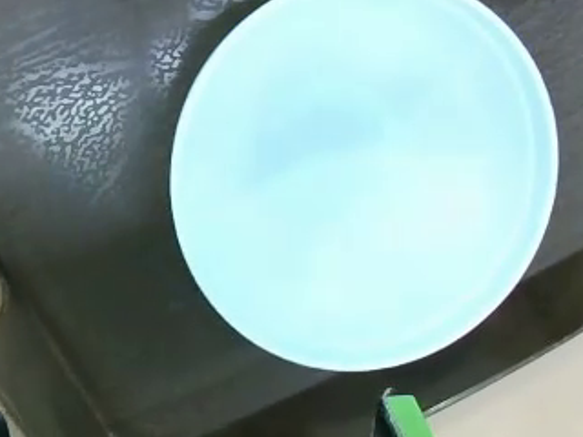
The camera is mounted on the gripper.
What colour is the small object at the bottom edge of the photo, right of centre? It is bright green, with a dark part beside it.
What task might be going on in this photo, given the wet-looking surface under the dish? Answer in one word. Dishwashing
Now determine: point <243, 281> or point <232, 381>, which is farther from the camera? It would be point <232, 381>.
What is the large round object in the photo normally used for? It looks like a plate or shallow bowl, which is normally used for holding or serving food.
